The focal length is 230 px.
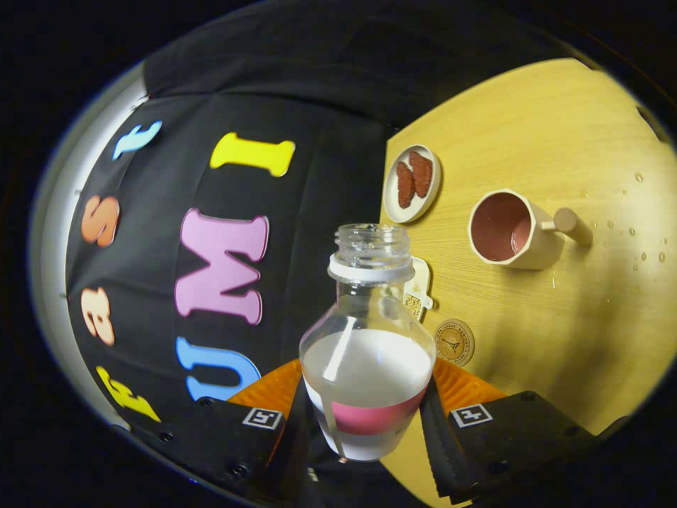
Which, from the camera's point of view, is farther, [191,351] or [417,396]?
[191,351]

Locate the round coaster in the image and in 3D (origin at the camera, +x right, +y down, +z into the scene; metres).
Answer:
(453, 342), at (0.193, 0.174, 0.331)

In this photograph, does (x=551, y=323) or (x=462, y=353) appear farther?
(x=462, y=353)

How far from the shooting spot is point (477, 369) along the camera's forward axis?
0.27 meters

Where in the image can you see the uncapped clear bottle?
(366, 352)

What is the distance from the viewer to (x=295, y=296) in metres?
0.68

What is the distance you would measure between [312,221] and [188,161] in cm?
52.6

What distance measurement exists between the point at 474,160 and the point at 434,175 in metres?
0.09

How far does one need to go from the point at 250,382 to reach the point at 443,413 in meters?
0.75

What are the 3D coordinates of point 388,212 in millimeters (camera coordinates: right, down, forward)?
(125, -124, 571)

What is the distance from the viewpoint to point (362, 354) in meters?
0.08

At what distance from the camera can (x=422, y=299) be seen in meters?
0.43

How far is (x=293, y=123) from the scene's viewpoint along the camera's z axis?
73.3 centimetres

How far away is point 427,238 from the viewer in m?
0.47

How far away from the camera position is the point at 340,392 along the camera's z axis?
0.08 m

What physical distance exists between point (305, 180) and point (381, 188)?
0.896 ft

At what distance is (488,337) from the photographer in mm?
271

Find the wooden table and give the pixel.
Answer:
(582,142)

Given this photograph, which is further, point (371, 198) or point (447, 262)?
point (371, 198)

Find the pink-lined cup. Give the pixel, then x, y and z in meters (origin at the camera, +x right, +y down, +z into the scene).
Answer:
(515,229), at (0.229, -0.040, 0.235)

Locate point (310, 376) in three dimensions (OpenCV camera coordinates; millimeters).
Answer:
(-14, 60, 87)
